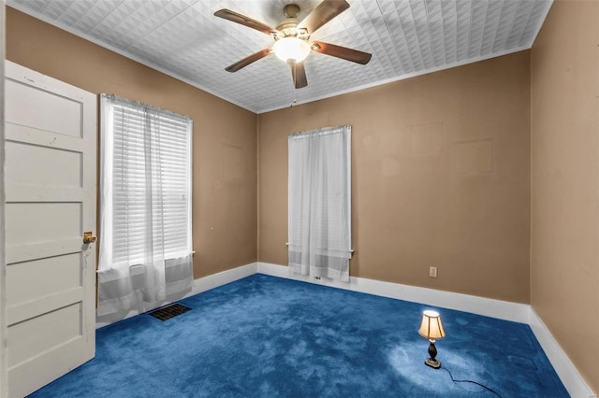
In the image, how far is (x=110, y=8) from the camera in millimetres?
2225

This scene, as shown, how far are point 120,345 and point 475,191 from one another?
386 centimetres

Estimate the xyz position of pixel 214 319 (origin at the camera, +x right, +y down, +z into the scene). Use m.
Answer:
(-0.90, 1.29, 2.86)

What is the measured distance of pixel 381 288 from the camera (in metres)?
3.58

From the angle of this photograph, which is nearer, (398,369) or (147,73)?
(398,369)

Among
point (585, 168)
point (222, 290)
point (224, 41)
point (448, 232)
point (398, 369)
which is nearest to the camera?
point (585, 168)

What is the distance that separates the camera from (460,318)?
289 centimetres

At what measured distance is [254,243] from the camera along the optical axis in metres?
4.66

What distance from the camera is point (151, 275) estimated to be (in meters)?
3.02

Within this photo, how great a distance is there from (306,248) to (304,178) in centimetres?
106

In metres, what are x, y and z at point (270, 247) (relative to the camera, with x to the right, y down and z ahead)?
(-0.49, 0.83, 4.59)

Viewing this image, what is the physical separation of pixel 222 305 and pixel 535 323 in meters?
3.23

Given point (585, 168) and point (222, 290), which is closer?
point (585, 168)

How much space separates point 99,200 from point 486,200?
13.2ft

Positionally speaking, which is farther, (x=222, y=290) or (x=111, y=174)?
(x=222, y=290)

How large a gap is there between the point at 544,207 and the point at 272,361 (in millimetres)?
2657

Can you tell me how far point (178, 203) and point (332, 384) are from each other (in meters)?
2.67

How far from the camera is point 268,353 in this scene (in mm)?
2236

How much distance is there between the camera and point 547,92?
89.7 inches

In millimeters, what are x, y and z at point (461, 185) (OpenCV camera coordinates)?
(1868, -156, 3084)

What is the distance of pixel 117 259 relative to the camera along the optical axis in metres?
2.77

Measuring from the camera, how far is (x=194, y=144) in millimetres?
3611

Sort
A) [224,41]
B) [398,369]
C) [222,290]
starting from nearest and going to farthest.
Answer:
[398,369], [224,41], [222,290]
